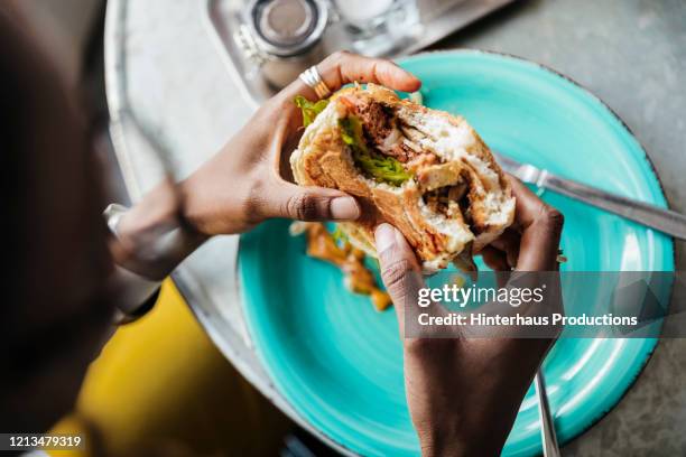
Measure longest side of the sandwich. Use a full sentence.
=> End to end, the sandwich spans about 12.0 centimetres.
